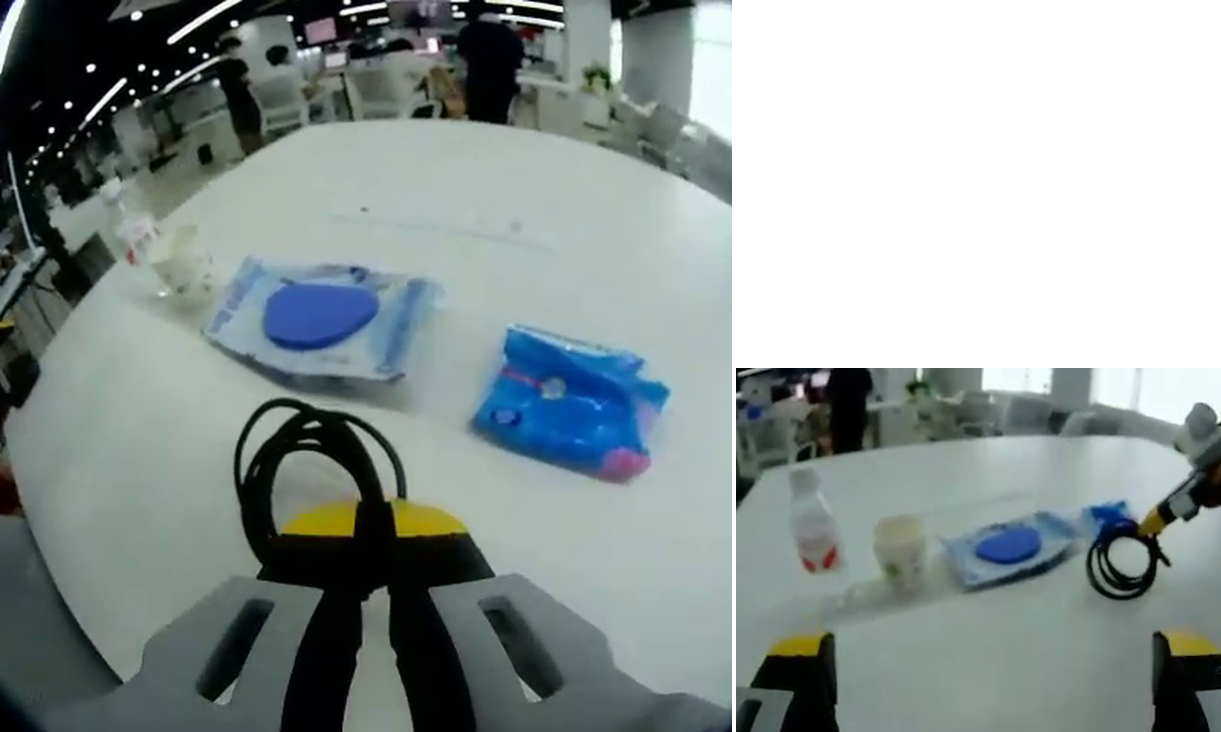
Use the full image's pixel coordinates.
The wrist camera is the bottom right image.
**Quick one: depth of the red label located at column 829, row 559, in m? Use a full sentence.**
The distance from the camera to the red label located at column 829, row 559 is 0.25 metres.

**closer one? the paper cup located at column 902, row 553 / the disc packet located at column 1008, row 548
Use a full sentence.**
Of the paper cup located at column 902, row 553 and the disc packet located at column 1008, row 548, the shallower in depth is the paper cup.

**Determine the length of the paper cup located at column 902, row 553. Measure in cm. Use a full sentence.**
Based on the photo, the length of the paper cup located at column 902, row 553 is estimated at 9 centimetres.

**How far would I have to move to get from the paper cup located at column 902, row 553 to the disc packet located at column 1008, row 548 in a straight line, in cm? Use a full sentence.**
The straight-line distance between the paper cup located at column 902, row 553 and the disc packet located at column 1008, row 548 is 17 centimetres.

